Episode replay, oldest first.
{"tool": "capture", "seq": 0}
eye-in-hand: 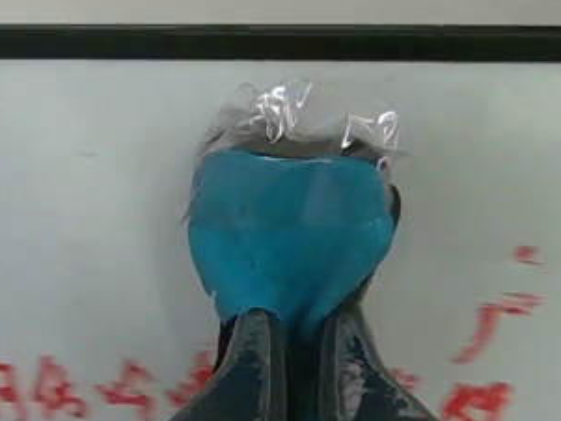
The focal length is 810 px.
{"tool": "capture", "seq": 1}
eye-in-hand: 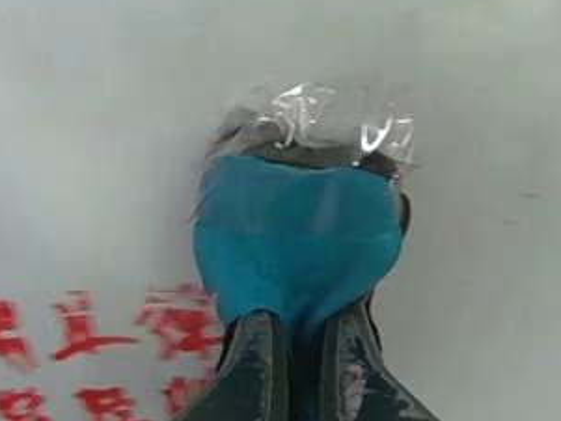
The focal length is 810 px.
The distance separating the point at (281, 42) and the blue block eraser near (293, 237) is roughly 3 cm.
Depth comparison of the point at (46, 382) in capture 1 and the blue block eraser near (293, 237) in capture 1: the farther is the point at (46, 382) in capture 1.
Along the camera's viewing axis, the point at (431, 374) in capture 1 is 17 cm out.
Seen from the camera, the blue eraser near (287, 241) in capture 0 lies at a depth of 13 cm.
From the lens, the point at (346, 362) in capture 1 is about 11 cm away.
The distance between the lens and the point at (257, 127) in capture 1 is 14 cm.
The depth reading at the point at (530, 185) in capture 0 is 14 cm.
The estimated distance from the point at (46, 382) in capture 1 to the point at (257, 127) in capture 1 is 7 cm.
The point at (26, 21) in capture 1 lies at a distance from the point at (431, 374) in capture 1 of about 10 cm.
